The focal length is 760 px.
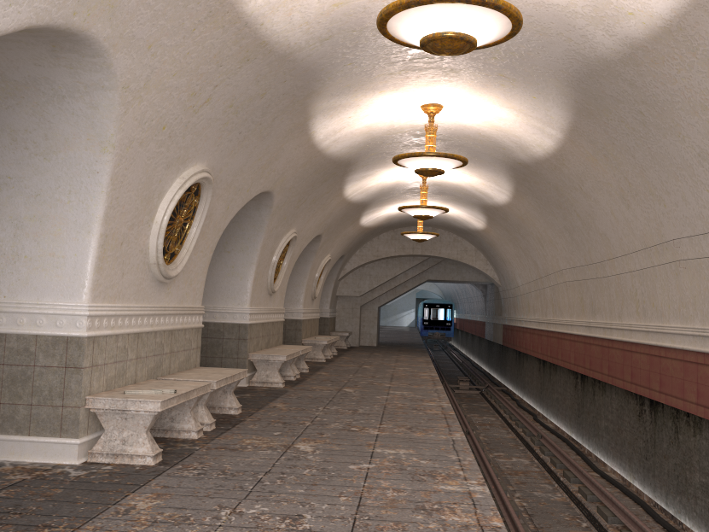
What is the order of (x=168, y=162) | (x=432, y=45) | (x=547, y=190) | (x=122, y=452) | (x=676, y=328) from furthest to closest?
(x=547, y=190)
(x=676, y=328)
(x=168, y=162)
(x=122, y=452)
(x=432, y=45)

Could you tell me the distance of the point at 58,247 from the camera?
19.6 feet

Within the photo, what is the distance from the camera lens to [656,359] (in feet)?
30.8

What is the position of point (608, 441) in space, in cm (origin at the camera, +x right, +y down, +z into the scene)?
(398, 275, 1188)

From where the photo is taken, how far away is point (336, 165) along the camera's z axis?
39.8 feet

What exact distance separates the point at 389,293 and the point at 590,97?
19.2 meters

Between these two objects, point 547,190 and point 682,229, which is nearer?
point 682,229

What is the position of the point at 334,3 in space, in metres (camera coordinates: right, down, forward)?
(-0.17, -2.21, 6.32)

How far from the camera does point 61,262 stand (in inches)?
235

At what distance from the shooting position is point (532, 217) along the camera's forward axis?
1441 cm

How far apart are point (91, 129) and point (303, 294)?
12.5 meters

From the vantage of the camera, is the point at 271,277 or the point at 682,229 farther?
the point at 271,277

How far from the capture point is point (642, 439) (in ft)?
33.4

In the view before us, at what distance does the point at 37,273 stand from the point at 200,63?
210 centimetres

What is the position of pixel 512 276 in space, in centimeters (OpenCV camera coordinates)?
(439, 28, 2103)

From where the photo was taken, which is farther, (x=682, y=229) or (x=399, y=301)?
(x=399, y=301)

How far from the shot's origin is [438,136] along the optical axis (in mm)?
11755

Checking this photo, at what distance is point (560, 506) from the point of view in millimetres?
9768

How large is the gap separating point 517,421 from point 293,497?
38.2 feet

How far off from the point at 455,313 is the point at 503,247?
31.1 meters

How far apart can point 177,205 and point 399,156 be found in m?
3.37

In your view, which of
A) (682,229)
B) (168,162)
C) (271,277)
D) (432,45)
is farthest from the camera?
(271,277)

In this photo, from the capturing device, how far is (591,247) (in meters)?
11.8
